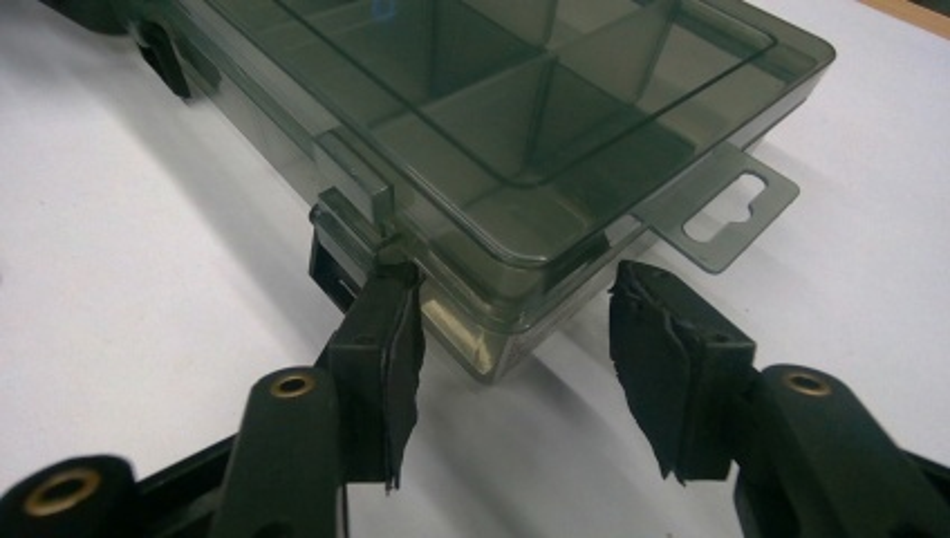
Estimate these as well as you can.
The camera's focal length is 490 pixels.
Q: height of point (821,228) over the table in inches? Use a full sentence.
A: Relative to the table, the height of point (821,228) is 0.0 inches.
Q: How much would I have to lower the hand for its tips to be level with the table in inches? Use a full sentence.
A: To bring its tips level with the table, the hand must descend 0.7 inches.
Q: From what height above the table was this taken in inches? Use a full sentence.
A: The camera is 4.3 inches above the table.
